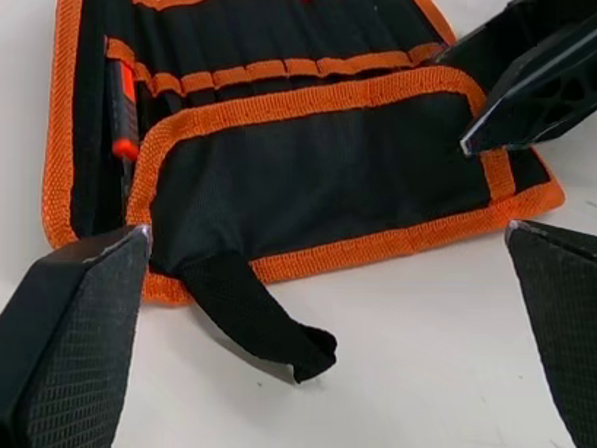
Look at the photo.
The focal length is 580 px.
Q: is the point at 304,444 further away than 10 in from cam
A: No
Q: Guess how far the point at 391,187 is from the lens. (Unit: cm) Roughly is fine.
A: Approximately 21 cm
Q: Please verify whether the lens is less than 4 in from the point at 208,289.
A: No
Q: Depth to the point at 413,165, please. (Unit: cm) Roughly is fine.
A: Approximately 21 cm
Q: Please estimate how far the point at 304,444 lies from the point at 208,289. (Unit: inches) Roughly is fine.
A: Approximately 2 in
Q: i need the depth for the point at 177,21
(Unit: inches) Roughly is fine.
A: Approximately 10 in
